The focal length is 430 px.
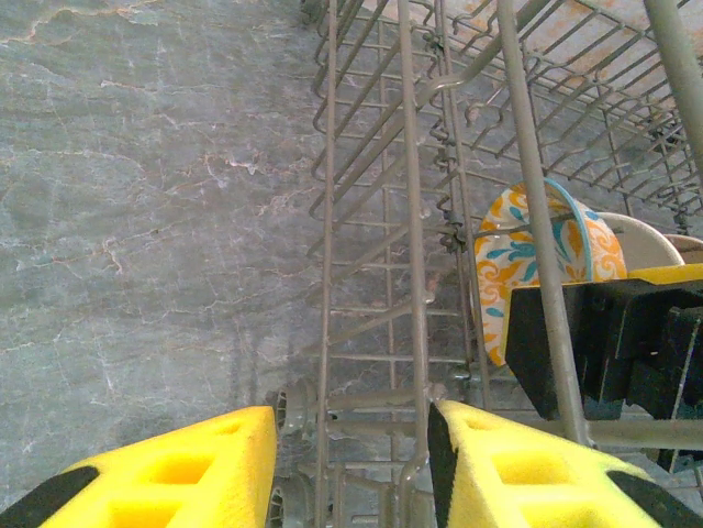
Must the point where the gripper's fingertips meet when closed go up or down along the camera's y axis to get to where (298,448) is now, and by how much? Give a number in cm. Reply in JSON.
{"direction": "down", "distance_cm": 7.5}

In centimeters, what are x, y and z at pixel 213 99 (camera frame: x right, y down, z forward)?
(-9.7, -12.1, 31.6)

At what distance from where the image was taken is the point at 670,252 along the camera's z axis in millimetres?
247

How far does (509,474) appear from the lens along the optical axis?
7.1 cm

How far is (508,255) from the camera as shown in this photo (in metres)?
0.29

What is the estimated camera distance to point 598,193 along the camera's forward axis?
474 millimetres

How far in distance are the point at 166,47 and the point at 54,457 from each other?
0.899 ft

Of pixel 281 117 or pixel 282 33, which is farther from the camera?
pixel 282 33

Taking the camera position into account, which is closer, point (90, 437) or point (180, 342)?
point (90, 437)

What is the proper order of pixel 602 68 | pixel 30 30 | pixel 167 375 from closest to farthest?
pixel 167 375, pixel 30 30, pixel 602 68

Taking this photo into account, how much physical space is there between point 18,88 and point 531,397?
334mm

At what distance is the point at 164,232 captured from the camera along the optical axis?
0.27 m

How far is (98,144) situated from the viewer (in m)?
0.27

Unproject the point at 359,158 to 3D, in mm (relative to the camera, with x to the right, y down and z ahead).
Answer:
(11, -86, 352)

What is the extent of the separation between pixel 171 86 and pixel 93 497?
307 millimetres

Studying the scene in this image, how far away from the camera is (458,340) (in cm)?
33.1

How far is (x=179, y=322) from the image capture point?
0.25 meters

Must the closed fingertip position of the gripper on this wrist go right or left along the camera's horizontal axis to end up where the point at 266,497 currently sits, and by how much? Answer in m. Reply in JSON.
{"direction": "left", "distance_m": 0.018}

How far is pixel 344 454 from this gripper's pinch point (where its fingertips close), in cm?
19.2

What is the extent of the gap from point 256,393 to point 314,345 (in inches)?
1.76

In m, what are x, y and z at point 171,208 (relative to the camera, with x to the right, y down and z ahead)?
(-0.111, -0.036, 0.276)

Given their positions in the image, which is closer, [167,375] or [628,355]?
[628,355]

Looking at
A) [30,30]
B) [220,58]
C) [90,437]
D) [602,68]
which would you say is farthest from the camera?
[602,68]

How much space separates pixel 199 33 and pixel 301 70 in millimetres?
83

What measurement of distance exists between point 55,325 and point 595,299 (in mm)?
257

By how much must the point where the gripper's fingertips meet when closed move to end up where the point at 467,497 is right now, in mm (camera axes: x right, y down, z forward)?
(17, -1, -31)

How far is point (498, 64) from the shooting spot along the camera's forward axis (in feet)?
1.53
